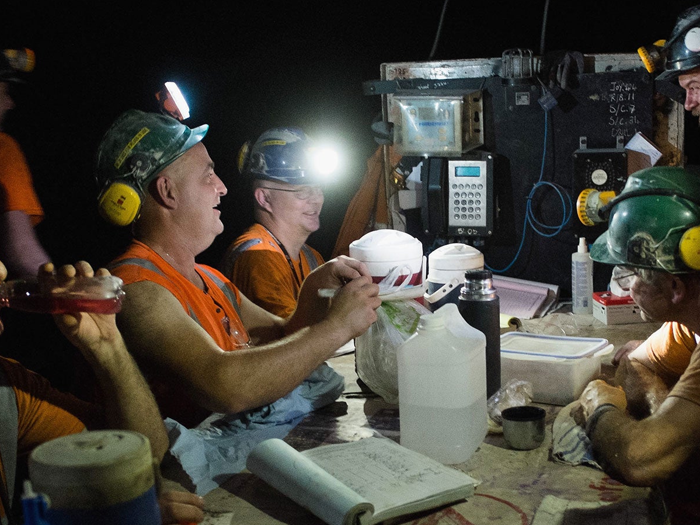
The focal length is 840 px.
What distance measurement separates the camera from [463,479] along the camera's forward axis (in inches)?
80.6

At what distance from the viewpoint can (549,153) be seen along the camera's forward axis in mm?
4947

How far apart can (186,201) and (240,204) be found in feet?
13.7

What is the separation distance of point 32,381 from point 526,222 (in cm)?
329

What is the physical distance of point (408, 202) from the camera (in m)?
5.24

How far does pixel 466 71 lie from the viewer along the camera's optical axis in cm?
509

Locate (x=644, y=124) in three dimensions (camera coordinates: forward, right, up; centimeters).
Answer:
(471, 169, 79)

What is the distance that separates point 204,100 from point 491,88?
2.54m

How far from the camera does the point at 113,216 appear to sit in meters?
3.04

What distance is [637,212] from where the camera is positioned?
7.95ft

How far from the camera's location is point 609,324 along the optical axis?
400 cm

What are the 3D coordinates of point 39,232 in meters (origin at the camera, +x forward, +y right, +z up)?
(5.78, -2.02, 0.18)

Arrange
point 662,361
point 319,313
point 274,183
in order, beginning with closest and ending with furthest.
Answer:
point 662,361, point 319,313, point 274,183

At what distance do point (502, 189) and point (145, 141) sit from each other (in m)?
2.57

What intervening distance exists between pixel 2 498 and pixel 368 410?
44.1 inches

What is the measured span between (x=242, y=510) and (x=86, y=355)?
65 cm

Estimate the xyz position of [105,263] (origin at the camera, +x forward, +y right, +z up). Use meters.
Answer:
(6.11, -1.70, -0.02)

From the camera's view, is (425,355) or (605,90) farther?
(605,90)

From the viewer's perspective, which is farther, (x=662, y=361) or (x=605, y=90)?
(x=605, y=90)

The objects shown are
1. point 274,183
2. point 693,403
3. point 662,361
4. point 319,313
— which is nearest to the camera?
point 693,403

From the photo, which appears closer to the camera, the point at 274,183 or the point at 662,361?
the point at 662,361

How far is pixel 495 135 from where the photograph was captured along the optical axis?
5.08m

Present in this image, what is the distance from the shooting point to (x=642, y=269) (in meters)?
2.45
